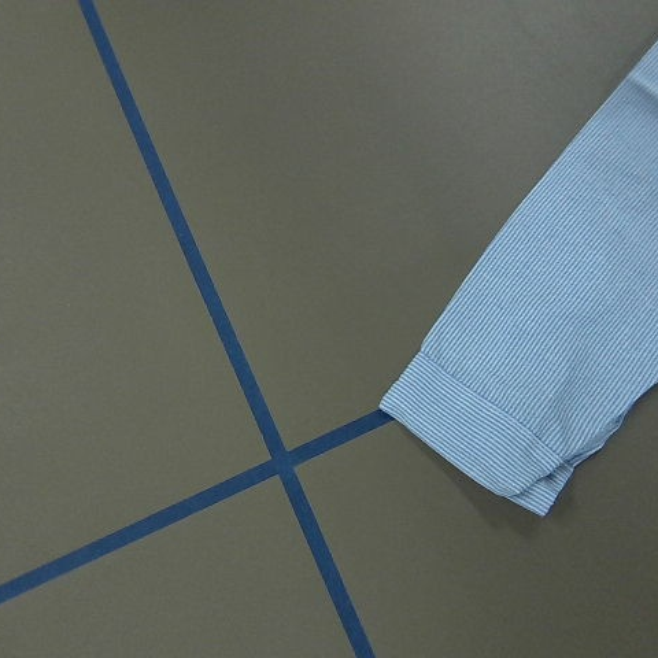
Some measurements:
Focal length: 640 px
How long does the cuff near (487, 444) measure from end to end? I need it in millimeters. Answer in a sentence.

The longest side of the cuff near (487, 444) is approximately 113 millimeters.

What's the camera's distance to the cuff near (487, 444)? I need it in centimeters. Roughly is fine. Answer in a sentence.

The estimated depth of the cuff near (487, 444) from the camera is 38 centimeters.

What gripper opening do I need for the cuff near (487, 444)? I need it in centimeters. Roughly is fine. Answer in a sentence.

The real width of the cuff near (487, 444) is roughly 4 centimeters.

